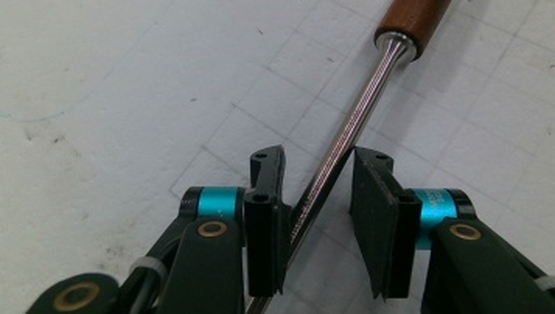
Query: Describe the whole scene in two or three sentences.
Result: A black two-jaw gripper with bright blue cylindrical parts reaches in from the bottom of the view, its jaws on either side of a thin, shiny metal rod. The rod runs diagonally up to a brown wooden handle at the top right. Everything is over a pale, scuffed surface marked with faint grid lines.
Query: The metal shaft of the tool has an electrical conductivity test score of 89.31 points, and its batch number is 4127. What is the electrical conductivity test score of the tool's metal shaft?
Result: The shaft's electrical conductivity test score is 89.31 points.
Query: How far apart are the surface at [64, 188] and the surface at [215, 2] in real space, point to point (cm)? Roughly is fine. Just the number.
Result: 10
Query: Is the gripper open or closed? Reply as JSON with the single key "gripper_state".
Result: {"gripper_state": "open"}
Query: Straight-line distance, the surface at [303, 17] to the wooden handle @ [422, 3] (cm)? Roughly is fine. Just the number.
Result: 5
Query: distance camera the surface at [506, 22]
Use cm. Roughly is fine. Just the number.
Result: 12
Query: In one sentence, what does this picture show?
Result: A robotic gripper is positioned around the metal shaft of a wooden-handled tool on a whitish surface with faint lines.
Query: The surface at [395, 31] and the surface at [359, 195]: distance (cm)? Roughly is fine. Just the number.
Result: 6
